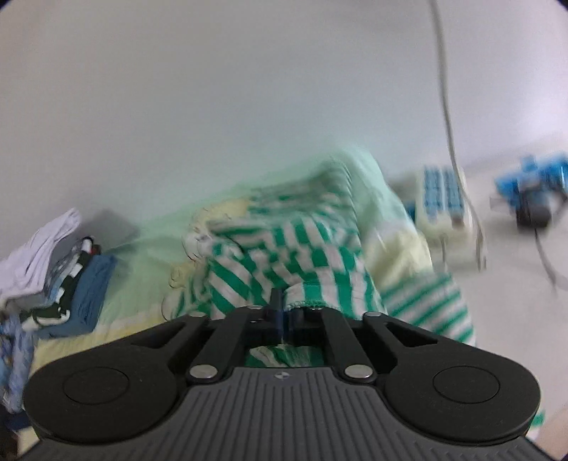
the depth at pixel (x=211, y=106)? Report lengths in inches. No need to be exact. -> approx. 14 in
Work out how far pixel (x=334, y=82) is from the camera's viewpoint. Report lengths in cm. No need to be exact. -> approx. 34 cm
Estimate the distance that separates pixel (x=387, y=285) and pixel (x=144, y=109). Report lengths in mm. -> approx. 403 mm
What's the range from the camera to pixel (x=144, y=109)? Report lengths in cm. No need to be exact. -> approx. 34 cm
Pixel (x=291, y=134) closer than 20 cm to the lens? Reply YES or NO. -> NO
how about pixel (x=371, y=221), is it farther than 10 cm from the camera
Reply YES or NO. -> YES
